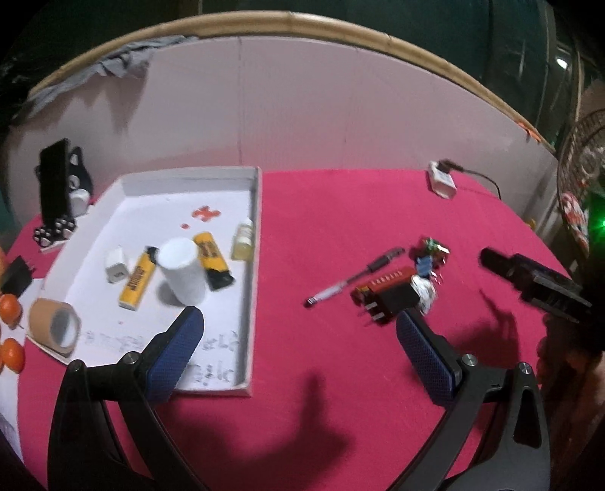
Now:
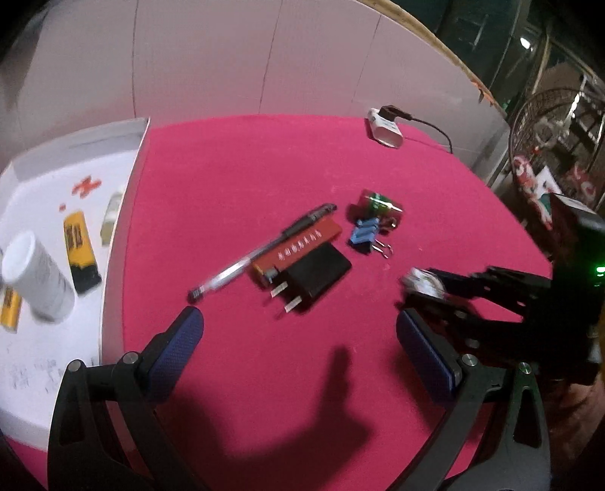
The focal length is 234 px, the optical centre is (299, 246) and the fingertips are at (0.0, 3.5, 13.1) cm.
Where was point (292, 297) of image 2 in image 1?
[377, 312]
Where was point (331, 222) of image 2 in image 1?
[401, 261]
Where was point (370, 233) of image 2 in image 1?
[428, 269]
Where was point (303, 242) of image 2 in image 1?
[389, 276]
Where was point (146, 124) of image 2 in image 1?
[257, 172]
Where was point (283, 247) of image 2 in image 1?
[374, 278]
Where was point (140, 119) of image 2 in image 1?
[249, 167]
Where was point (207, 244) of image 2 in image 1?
[315, 270]
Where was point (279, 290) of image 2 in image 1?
[370, 307]
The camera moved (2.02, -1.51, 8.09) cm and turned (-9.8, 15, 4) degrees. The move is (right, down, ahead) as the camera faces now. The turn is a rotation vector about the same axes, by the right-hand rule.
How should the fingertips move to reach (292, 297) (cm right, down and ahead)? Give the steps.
In image 1: (377, 312)
Lens distortion: too large to triangulate
Depth by eye ≈ 14.4 cm
Right of the camera = (x − centre x) × depth / focal length = (292 − 299) × 14.4 / 234 = -0.4 cm
Down from the camera = (y − centre y) × depth / focal length = (297 − 246) × 14.4 / 234 = 3.1 cm
From the fingertips = (right, down, depth) − fingertips = (-0.4, 3.1, 14.4) − (0.0, 3.5, 13.1) = (-0.4, -0.4, 1.3) cm
Between the fingers? maybe
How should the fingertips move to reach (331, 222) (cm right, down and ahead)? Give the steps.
In image 1: (401, 261)
Lens distortion: small
Without the rotation = (401, 261) rotated by (9.8, -15, -4) degrees = (334, 216)
Disparity in y = 216 − 222 = -6 px, too small to triangulate
Depth by eye ≈ 18.4 cm
Right of the camera = (x − centre x) × depth / focal length = (331 − 299) × 18.4 / 234 = 2.5 cm
Down from the camera = (y − centre y) × depth / focal length = (222 − 246) × 18.4 / 234 = -1.9 cm
From the fingertips = (right, down, depth) − fingertips = (2.5, -1.9, 18.4) − (0.0, 3.5, 13.1) = (2.5, -5.4, 5.3) cm
Between the fingers? no
